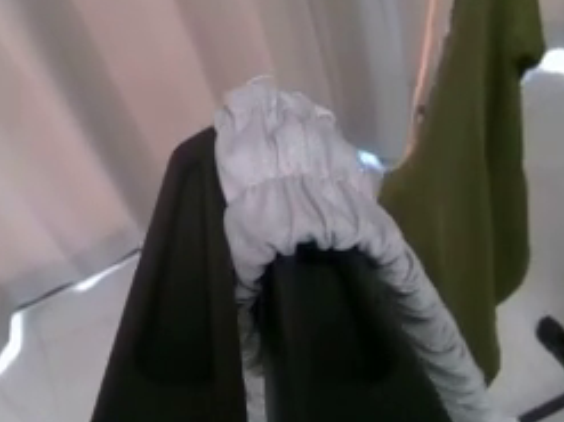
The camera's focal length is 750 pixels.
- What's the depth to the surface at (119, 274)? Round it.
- 162 centimetres
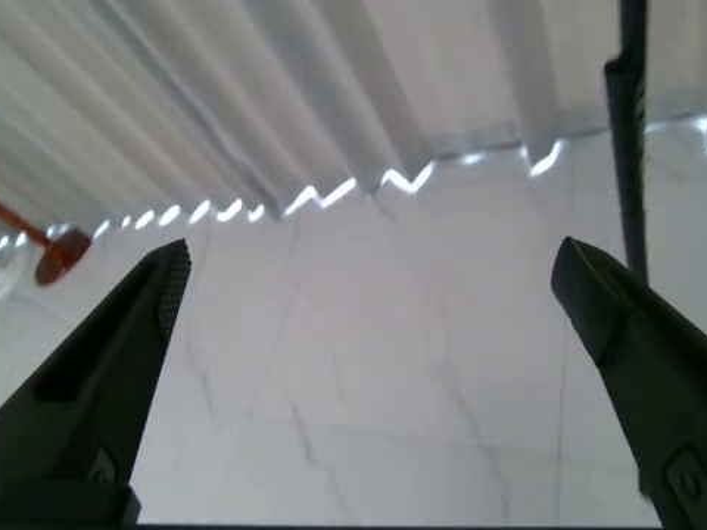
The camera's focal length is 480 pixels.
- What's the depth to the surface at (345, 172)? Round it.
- 170 centimetres
